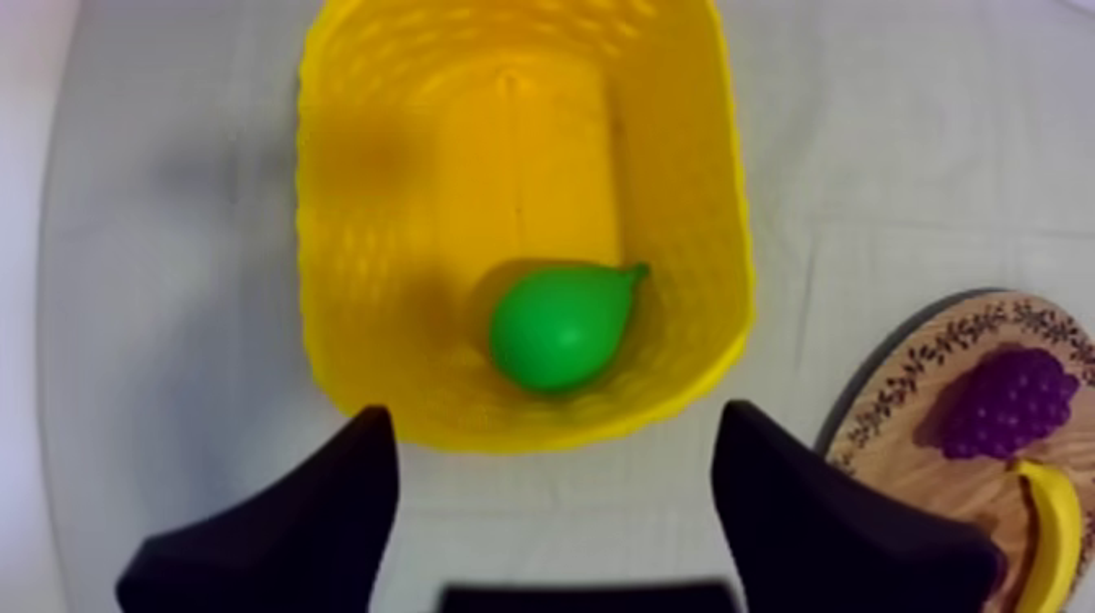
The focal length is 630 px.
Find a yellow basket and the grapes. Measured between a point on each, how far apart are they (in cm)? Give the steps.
Yellow basket: pixel (693, 196), depth ≈ 30.3 cm
Grapes: pixel (1011, 400), depth ≈ 32.9 cm
Gap in the image plane ≈ 26.1 cm
Depth gap = 32.9 − 30.3 = 2.6 cm
Total distance = √(gap in the image plane² + depth gap²) = √(26.1² + 2.6²) = 26.2 cm
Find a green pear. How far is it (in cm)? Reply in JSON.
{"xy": [559, 326], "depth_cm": 30.4}
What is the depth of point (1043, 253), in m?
0.380
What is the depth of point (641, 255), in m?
0.355
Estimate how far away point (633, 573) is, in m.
0.370
